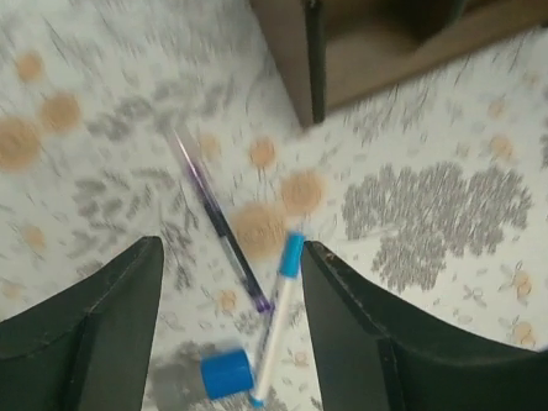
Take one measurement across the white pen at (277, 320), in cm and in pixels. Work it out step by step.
Physical size ≈ 12.4 cm
Edge pixels: (258, 407), (298, 232)
Size in pixels = sqrt((298 - 258)^2 + (407 - 232)^2) = 180 px
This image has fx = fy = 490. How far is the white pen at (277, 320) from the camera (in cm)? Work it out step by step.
Distance = focal length * physical size / size in pixels = 490 * 12.4 / 180 = 33.8 cm
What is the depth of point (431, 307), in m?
0.336
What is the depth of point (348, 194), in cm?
33.5
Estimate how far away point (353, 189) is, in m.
0.335
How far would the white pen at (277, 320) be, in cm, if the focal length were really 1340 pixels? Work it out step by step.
Distance = focal length * physical size / size in pixels = 1340 * 12.4 / 180 = 92.3 cm
